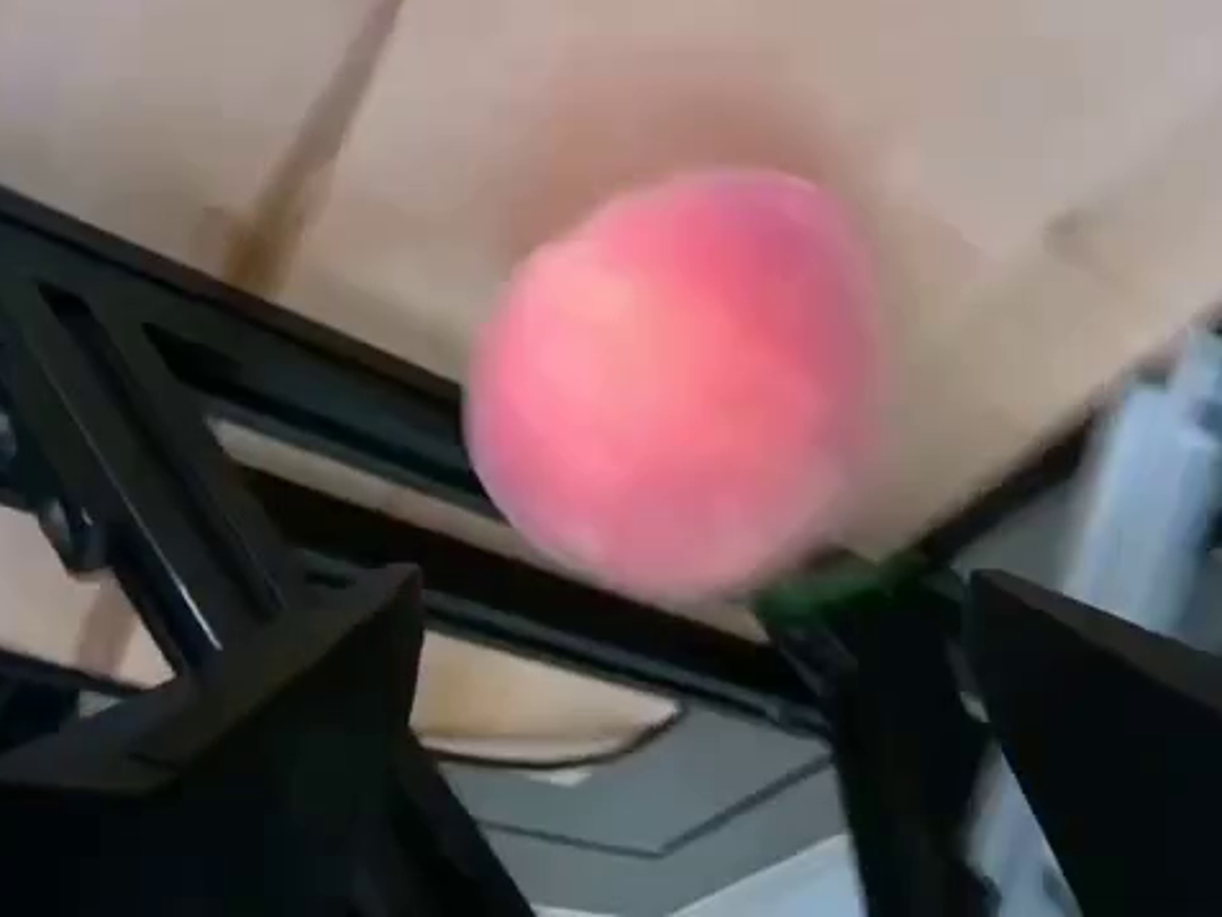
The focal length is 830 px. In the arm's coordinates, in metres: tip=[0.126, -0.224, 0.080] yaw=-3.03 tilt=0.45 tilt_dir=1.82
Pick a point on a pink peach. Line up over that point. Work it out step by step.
Pink peach: at (672, 380)
Going straight down, the gripper lands at: (686, 425)
Gap right in the image ≈ -0.002 m
Gap up in the image ≈ 0.004 m
Image right, in the arm's axes = (cos(yaw), sin(yaw)) = (cos(-3.03), sin(-3.03)) = (-0.994, -0.111)
Image up, in the arm's axes = (-sin(yaw), cos(yaw)) = (0.111, -0.994)
Move = gap right * image right + gap up * image up = -0.002 * (-0.994, -0.111) + 0.004 * (0.111, -0.994) = (0.002, -0.004) m
Target = tip + move = (0.126, -0.224) + (0.002, -0.004) = (0.128, -0.228) m
Length of the move = sqrt(0.002^2 + (-0.004)^2) = 0.004 m
Lined up before the move (within 0.02 m)? 0.004 < 0.02, so yes
